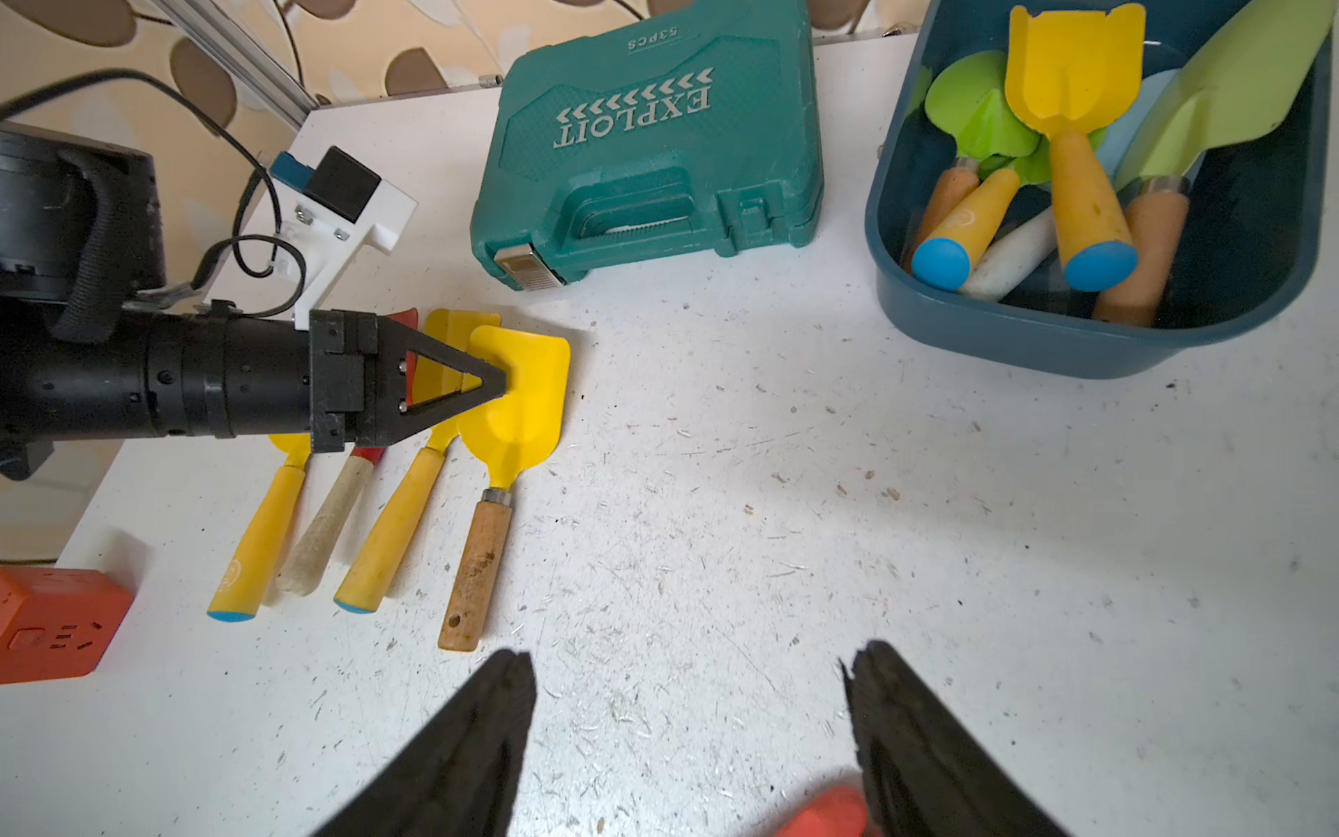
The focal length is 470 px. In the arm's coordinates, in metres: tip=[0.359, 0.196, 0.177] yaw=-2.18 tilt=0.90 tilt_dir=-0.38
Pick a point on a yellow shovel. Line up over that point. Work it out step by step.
Yellow shovel: pixel (518, 405)
Going straight down, the gripper lands at: (771, 647)
Error right in the picture ≈ -0.158 m
Error up in the picture ≈ 0.136 m
Picture right, in the arm's axes = (cos(yaw), sin(yaw)) = (cos(-2.18), sin(-2.18)) = (-0.572, -0.820)
Picture up, in the arm's axes = (-sin(yaw), cos(yaw)) = (0.820, -0.572)
Move = error right * picture right + error up * picture up = -0.158 * (-0.572, -0.820) + 0.136 * (0.820, -0.572) = (0.202, 0.052) m
New position = tip + move = (0.359, 0.196) + (0.202, 0.052) = (0.561, 0.248) m
Length of the move = sqrt(0.202^2 + 0.052^2) = 0.209 m
Lined up before moving (within 0.02 m)? 0.209 >= 0.02, so no
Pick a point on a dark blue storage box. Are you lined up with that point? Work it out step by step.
Dark blue storage box: pixel (1015, 333)
Going straight down, the gripper lands at: (771, 647)
Error right in the picture ≈ 0.124 m
Error up in the picture ≈ 0.125 m
Picture right, in the arm's axes = (cos(yaw), sin(yaw)) = (cos(-2.18), sin(-2.18)) = (-0.572, -0.820)
Picture up, in the arm's axes = (-sin(yaw), cos(yaw)) = (0.820, -0.572)
Move = error right * picture right + error up * picture up = 0.124 * (-0.572, -0.820) + 0.125 * (0.820, -0.572) = (0.032, -0.173) m
New position = tip + move = (0.359, 0.196) + (0.032, -0.173) = (0.391, 0.023) m
Length of the move = sqrt(0.032^2 + (-0.173)^2) = 0.176 m
Lined up (within 0.02 m)? 0.176 >= 0.02, so no
